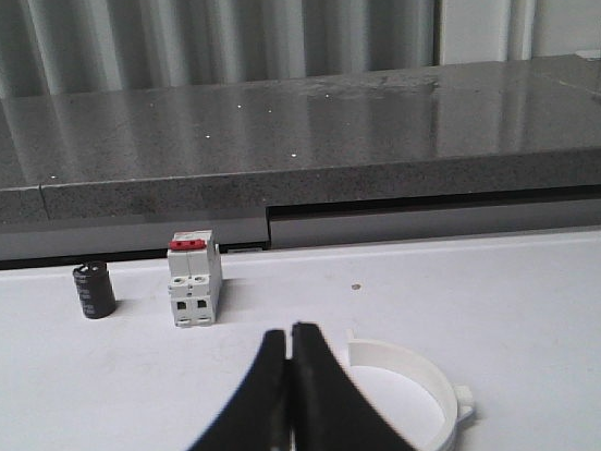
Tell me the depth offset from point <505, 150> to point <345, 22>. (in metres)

0.463

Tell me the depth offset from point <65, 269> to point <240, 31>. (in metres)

0.436

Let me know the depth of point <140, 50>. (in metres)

1.055

